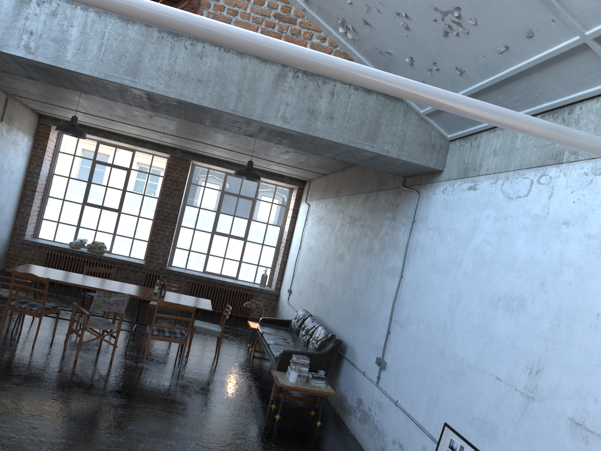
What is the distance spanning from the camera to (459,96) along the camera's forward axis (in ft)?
8.18

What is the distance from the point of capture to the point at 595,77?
3619 millimetres

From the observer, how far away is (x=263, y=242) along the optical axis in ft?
48.2

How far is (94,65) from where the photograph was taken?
17.0ft

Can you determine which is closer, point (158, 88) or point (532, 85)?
point (532, 85)

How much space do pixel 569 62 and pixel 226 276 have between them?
11807 millimetres

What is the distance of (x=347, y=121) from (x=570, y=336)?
317 cm

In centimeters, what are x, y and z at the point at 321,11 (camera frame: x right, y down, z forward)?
(22, -222, 540)

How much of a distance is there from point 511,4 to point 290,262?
34.2 ft

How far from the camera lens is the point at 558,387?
3.47m

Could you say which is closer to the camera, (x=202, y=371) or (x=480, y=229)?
(x=480, y=229)

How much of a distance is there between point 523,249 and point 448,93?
2168mm

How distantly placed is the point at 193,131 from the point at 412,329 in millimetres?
6231

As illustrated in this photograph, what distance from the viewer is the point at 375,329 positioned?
6.82 meters

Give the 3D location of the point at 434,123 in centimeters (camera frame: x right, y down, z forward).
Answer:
(150, -114, 581)

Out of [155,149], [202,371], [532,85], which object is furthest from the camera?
[155,149]

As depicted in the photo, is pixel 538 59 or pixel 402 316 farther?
pixel 402 316

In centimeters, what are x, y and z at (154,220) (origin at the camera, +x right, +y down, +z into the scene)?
(-395, -13, 1406)

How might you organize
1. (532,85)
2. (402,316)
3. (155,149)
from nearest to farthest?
(532,85)
(402,316)
(155,149)

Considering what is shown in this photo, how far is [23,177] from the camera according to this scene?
1263 centimetres

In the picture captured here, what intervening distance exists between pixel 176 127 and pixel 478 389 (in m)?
7.67

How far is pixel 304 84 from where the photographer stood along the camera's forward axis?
18.3ft

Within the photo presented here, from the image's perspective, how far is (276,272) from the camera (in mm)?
14303
